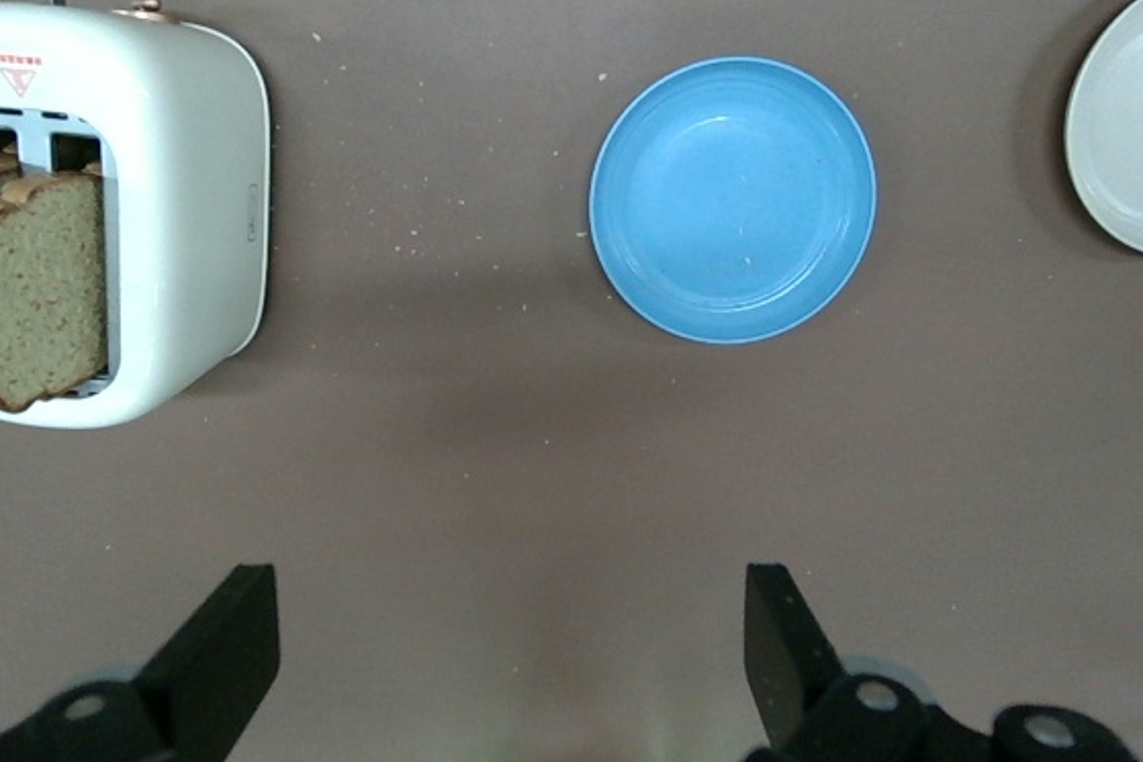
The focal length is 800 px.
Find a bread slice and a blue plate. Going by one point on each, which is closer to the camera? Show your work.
Bread slice: at (19, 307), depth ≈ 36.5 cm
Blue plate: at (733, 188), depth ≈ 56.1 cm
Comparison: 36.5 < 56.1
Closer to the camera: bread slice
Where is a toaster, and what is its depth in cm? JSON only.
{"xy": [152, 97], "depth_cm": 39.7}
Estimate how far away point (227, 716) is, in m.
0.128
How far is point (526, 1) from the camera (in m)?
0.536
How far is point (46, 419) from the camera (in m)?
0.423
